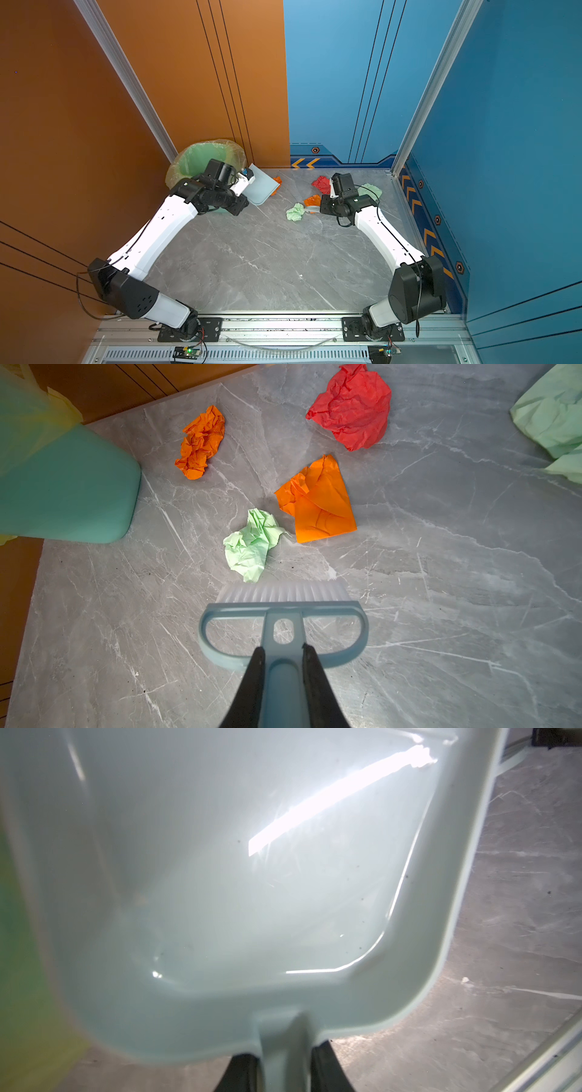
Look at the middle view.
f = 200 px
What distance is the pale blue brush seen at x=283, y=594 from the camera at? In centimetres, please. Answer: Depth: 13.7 cm.
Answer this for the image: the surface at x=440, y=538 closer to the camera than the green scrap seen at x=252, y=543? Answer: yes
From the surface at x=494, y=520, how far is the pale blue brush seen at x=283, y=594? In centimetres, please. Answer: About 24.2 cm apart.
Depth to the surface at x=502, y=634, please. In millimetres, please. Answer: It's roughly 199 mm from the lens.
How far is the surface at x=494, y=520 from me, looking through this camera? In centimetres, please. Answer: About 21.6 cm from the camera.
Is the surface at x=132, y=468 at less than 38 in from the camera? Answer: yes
